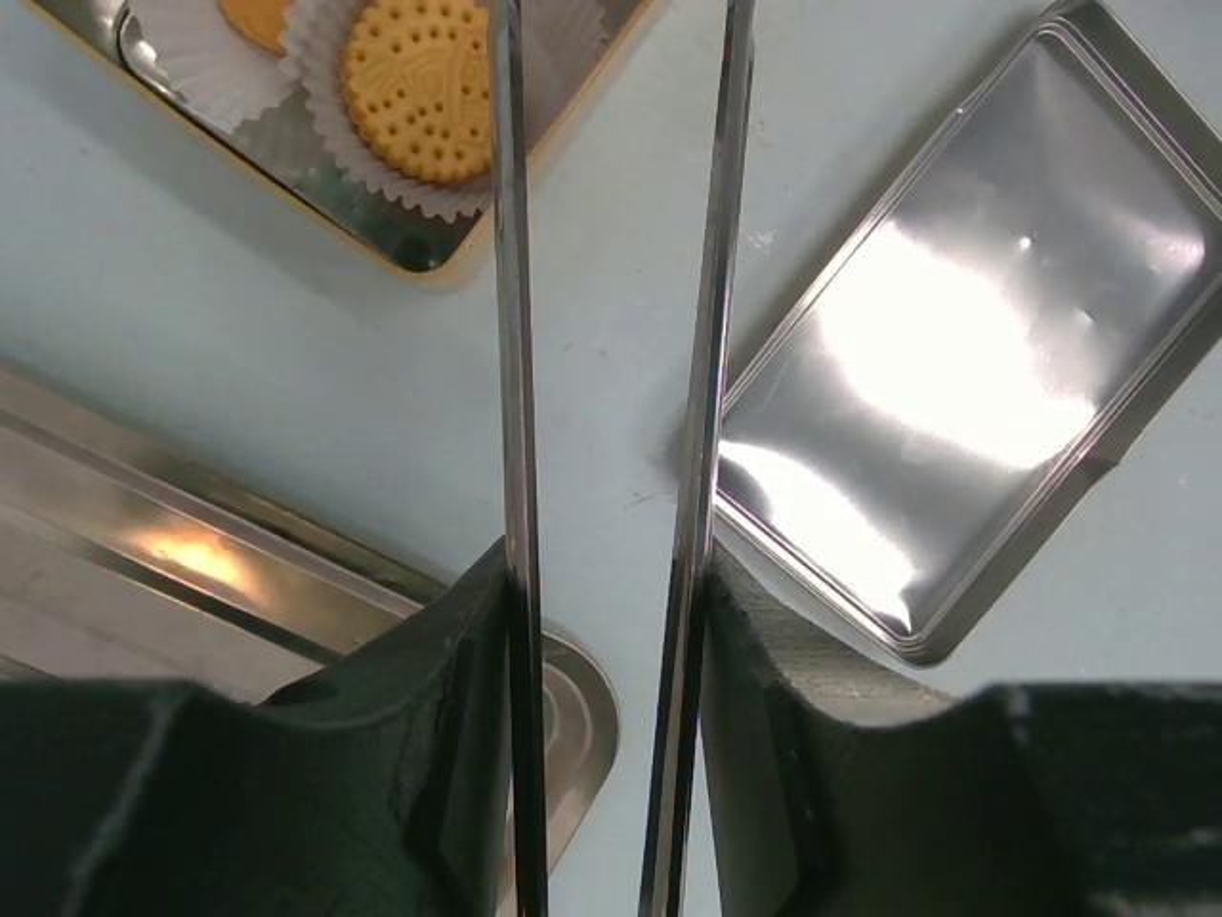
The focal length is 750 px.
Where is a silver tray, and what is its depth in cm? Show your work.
Pixel: (1020, 304)
Endpoints: (796, 577), (1187, 102)
Apparent span = sqrt((1187 - 796)**2 + (577 - 102)**2) = 615 px
True span ~ 20.1 cm
Depth = focal length * true span / apparent span = 750 * 20.1 / 615 = 24.5 cm
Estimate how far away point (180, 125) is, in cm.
20.9
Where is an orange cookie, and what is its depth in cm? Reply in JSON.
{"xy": [413, 75], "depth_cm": 19.4}
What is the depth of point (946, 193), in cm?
23.9
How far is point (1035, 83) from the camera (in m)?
0.24
